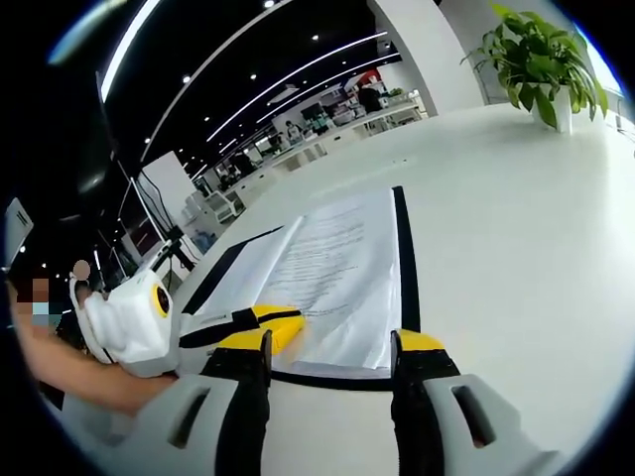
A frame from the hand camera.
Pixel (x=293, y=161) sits 3077mm from the camera.
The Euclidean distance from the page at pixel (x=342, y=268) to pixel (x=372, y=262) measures 36mm.
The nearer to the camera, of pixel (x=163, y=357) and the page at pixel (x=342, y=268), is pixel (x=163, y=357).
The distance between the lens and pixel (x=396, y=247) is 222mm.
